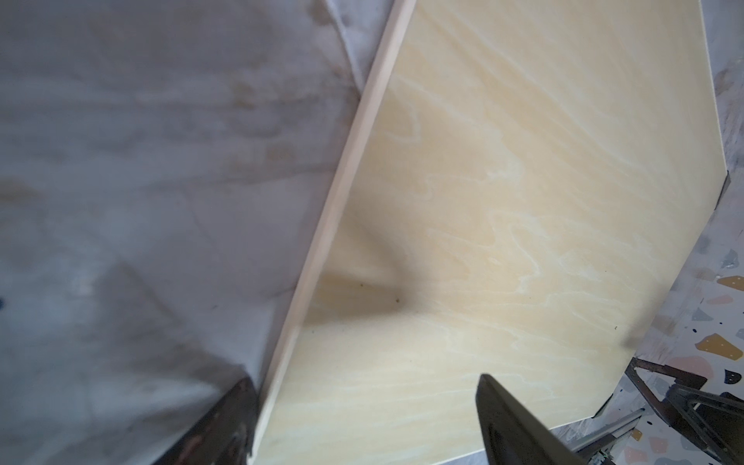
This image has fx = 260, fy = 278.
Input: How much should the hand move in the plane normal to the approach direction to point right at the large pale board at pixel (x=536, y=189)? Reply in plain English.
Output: Translate 8.1 cm right and 5.1 cm up.
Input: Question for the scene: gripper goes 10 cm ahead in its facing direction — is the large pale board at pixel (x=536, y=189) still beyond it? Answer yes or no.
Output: No.
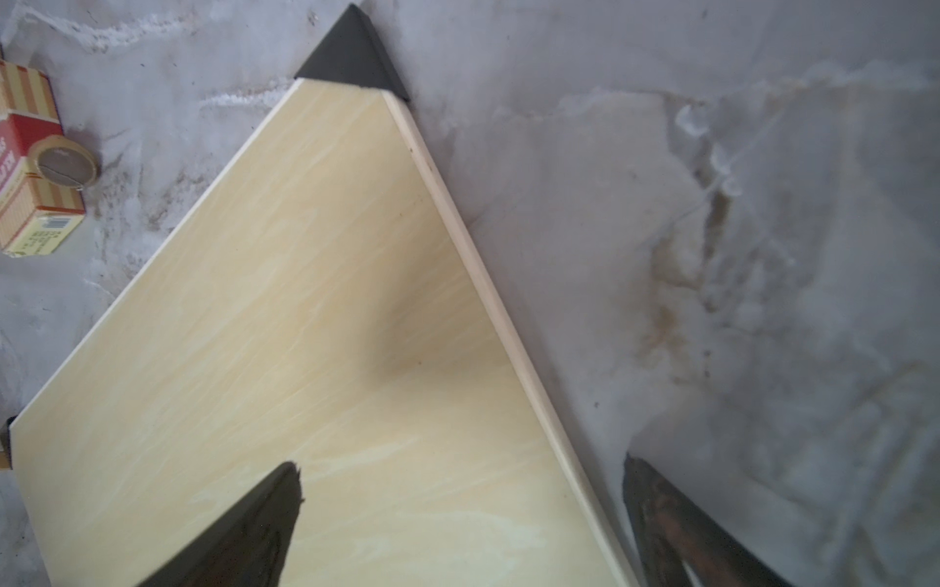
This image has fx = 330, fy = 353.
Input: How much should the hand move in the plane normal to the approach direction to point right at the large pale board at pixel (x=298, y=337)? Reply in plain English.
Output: Translate 7.1 cm left and 0.9 cm up.
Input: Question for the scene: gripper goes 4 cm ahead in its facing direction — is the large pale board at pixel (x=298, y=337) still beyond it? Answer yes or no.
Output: Yes.
